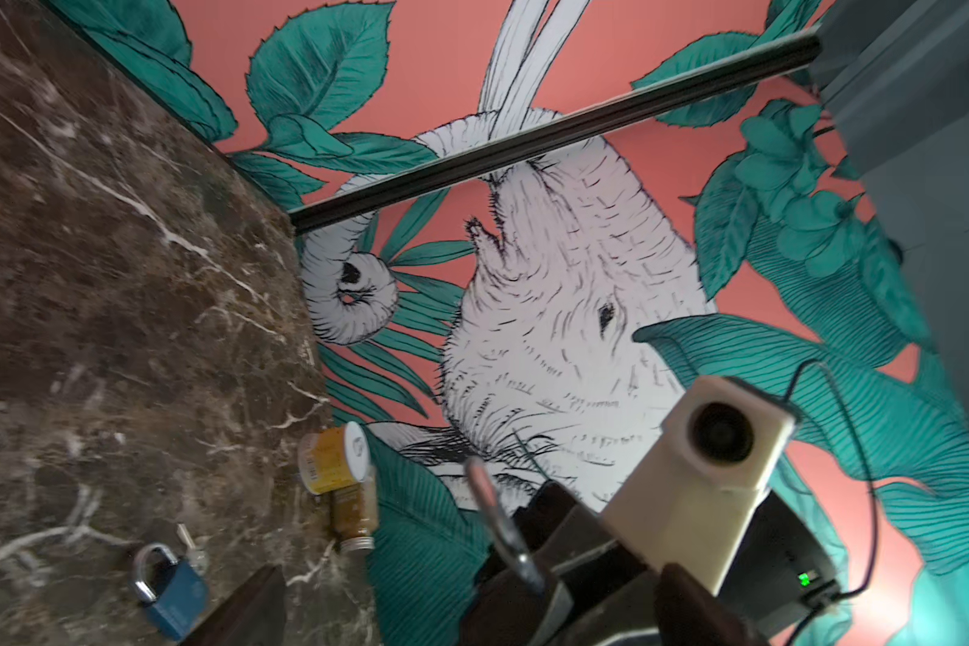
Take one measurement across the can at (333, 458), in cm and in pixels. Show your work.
Actual span ~ 6.9 cm
Endpoints: (325, 431), (342, 487)
Apparent span = sqrt((342 - 325)**2 + (487 - 431)**2) = 59 px
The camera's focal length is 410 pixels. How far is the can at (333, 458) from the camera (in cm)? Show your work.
Distance = focal length * actual span / apparent span = 410 * 6.9 / 59 = 47.9 cm
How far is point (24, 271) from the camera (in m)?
0.253
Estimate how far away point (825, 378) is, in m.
0.648
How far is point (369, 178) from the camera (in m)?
0.725
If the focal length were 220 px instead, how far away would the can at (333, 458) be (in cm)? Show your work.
Distance = focal length * actual span / apparent span = 220 * 6.9 / 59 = 25.7 cm
